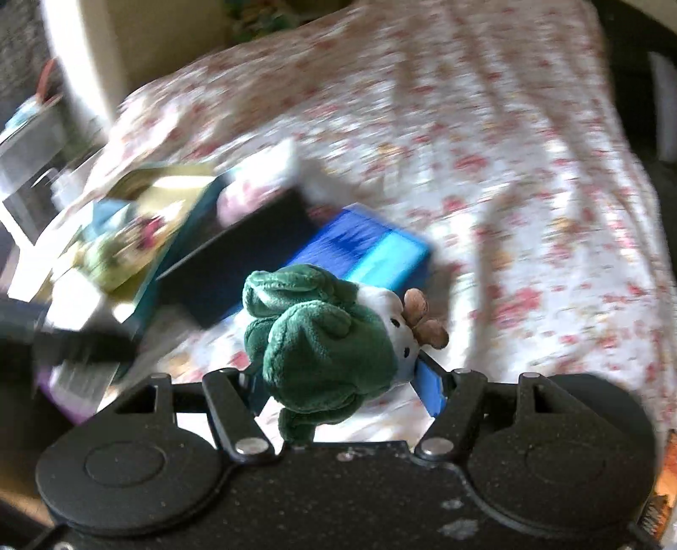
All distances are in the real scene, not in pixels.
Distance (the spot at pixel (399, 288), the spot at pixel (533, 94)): 57.8 centimeters.
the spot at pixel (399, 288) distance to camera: 24.3 centimeters.
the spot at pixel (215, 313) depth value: 28.1 centimeters.
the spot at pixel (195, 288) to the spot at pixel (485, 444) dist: 27.4 centimeters.
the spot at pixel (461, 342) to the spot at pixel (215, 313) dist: 22.1 centimeters.
